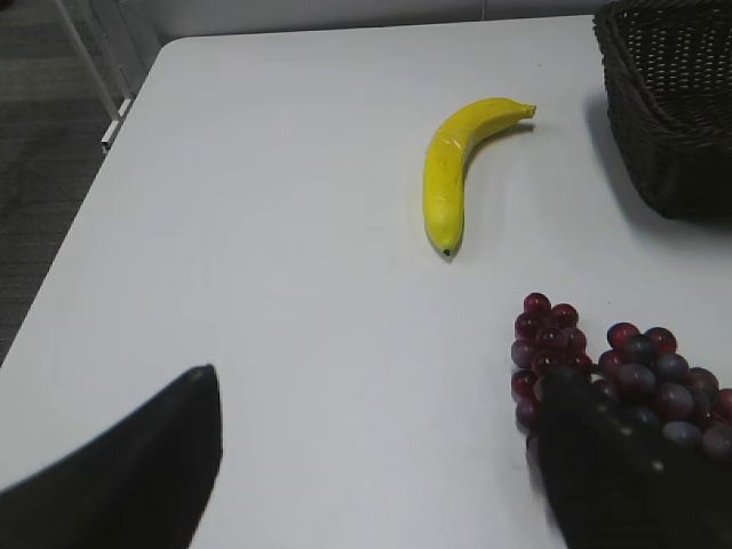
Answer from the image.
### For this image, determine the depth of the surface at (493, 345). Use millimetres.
373 millimetres

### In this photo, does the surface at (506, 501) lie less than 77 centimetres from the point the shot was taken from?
yes

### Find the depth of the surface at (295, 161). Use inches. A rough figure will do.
20 inches

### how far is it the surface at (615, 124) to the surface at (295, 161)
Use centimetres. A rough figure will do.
27 centimetres

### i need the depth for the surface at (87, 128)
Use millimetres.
1700 millimetres

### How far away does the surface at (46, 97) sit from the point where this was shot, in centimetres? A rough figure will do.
182 centimetres

